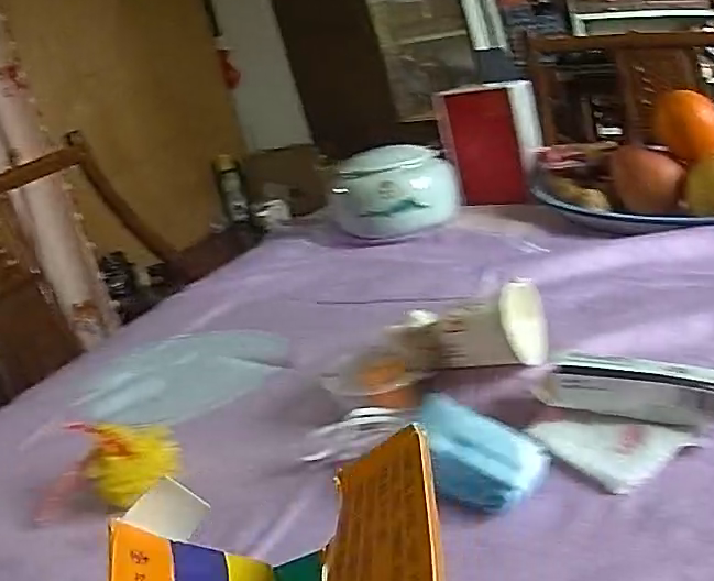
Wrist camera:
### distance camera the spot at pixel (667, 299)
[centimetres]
Depth: 46.0 cm.

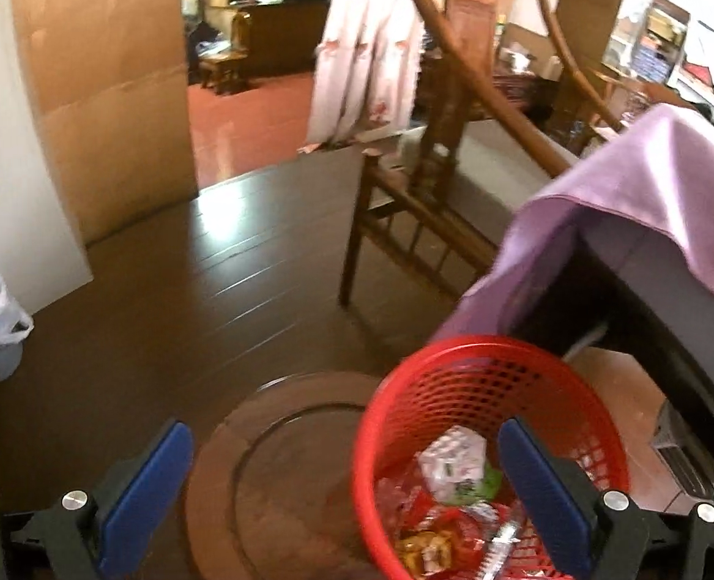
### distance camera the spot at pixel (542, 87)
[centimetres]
Depth: 187.4 cm.

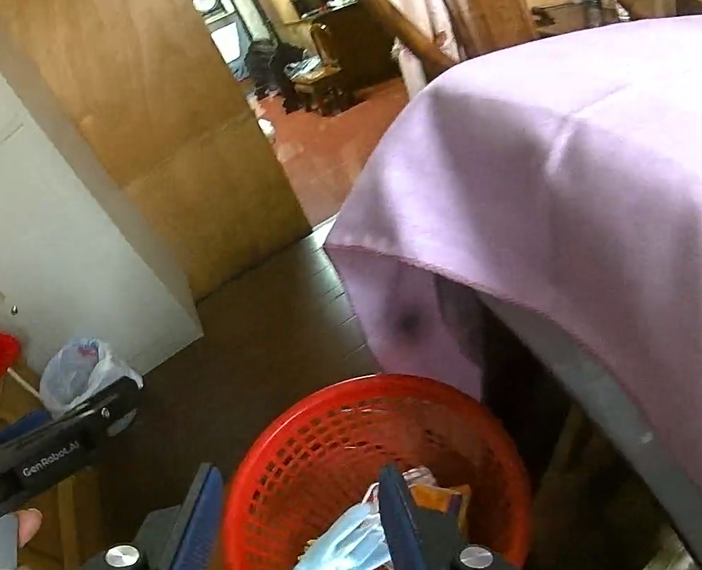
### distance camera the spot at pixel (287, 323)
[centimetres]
Depth: 124.9 cm.

